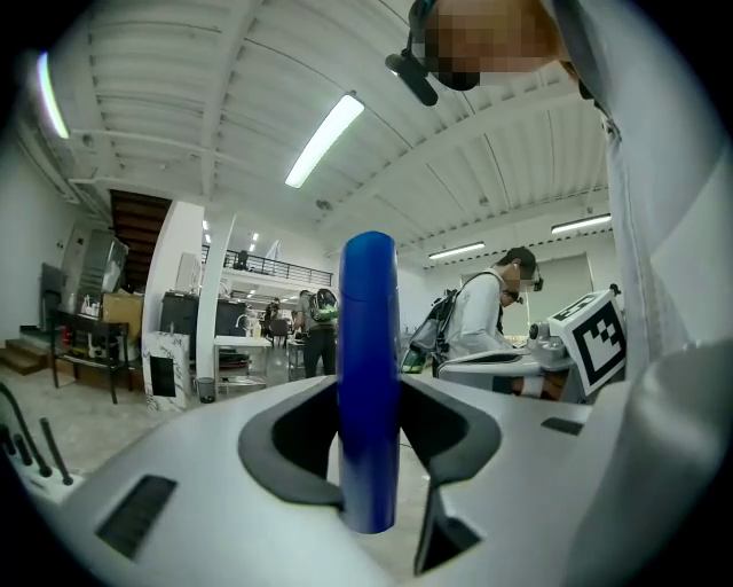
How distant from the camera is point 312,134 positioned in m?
1.327

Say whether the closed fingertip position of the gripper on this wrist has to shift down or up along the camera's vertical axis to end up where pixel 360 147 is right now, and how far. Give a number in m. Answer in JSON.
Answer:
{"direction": "up", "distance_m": 1.575}

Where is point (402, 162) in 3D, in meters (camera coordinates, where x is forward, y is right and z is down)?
(1.587, 0.386, -1.396)

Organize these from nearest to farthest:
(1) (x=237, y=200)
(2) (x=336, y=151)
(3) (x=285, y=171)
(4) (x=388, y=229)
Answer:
(2) (x=336, y=151) → (3) (x=285, y=171) → (1) (x=237, y=200) → (4) (x=388, y=229)

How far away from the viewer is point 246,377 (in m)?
1.906

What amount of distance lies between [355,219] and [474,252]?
3159 mm

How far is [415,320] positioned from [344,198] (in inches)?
166.24

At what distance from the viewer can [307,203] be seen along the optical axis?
244.0 cm

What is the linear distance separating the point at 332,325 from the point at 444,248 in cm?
318.4

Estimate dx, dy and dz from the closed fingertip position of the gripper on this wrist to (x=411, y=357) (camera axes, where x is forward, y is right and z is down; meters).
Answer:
(0.909, 0.272, 0.354)

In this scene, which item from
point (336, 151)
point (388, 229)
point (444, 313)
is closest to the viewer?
point (444, 313)

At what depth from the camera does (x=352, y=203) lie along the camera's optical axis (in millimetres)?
2235

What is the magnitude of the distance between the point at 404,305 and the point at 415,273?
1.081 m

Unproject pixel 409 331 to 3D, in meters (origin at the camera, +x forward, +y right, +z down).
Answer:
(5.413, 1.381, 1.300)

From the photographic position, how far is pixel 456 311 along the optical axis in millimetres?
886

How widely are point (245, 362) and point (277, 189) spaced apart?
8.408ft

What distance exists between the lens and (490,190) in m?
1.904

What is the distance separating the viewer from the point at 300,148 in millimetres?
1479

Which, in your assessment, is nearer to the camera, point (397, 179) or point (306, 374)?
point (397, 179)

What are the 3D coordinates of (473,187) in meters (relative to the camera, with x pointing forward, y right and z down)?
(1.913, 1.447, -1.414)

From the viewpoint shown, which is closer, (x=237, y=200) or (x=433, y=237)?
(x=237, y=200)

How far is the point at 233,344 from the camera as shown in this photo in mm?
1712

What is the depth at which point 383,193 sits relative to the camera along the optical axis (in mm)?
2224

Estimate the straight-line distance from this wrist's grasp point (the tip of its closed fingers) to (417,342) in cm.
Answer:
95.3

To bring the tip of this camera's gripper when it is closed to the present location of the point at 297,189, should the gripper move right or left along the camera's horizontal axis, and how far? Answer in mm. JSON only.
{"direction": "left", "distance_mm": 983}

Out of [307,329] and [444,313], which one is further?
[307,329]

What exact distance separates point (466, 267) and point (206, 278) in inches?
220.20
